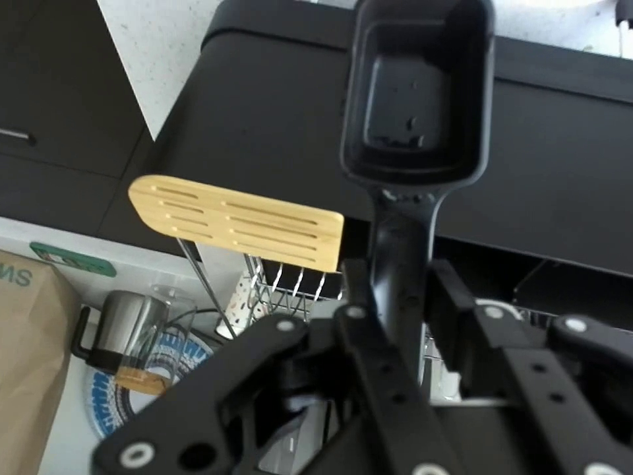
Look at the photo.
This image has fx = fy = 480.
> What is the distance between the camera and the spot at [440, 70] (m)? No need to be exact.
0.14 m
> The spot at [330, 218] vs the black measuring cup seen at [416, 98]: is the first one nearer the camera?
nope
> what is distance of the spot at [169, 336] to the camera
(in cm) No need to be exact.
111 cm
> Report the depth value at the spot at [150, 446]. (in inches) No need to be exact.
3 in
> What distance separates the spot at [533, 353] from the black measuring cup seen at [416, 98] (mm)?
80 mm
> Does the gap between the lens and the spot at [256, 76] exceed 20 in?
nope
